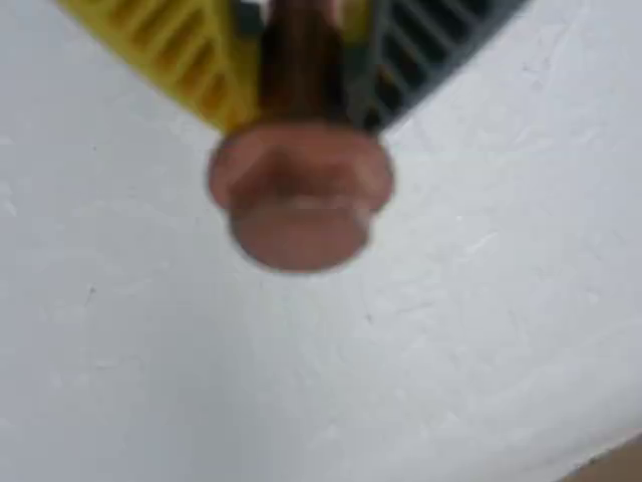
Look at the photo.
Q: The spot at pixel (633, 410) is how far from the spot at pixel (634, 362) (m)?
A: 0.025 m or so.
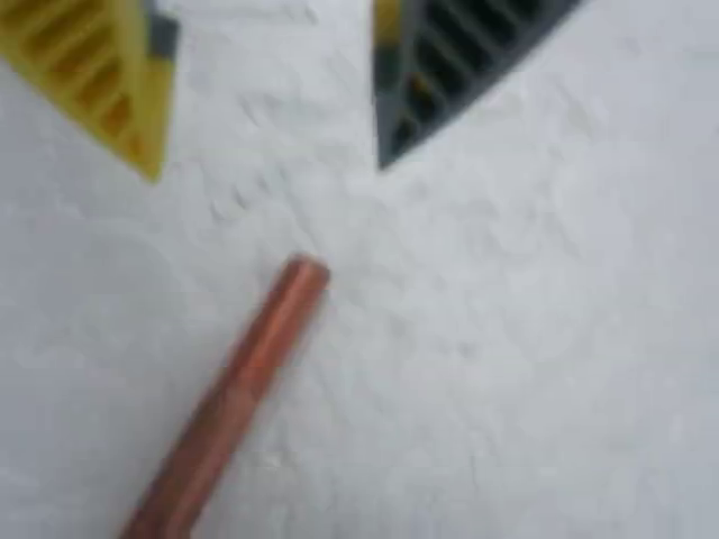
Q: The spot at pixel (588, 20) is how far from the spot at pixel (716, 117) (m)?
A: 0.053 m or so.
